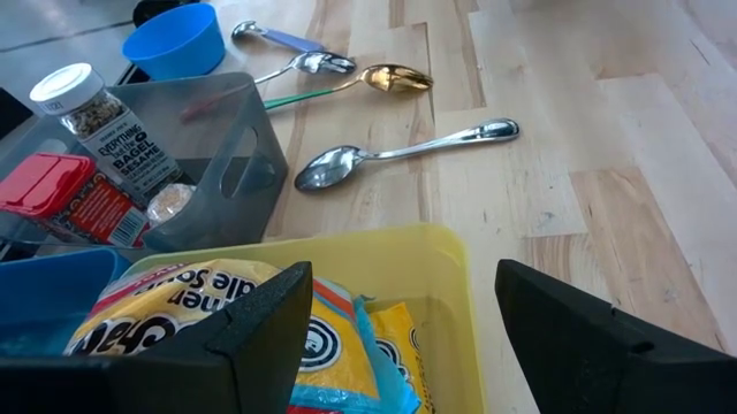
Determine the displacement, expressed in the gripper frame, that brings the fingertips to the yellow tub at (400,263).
right: 0.005m, down: 0.040m, forward: 0.082m
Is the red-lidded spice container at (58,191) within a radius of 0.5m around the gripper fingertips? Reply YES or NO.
YES
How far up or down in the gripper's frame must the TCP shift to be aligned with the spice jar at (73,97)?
up: 0.043m
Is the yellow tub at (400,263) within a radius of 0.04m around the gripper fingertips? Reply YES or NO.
NO
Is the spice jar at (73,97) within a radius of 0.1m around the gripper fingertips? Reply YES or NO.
NO
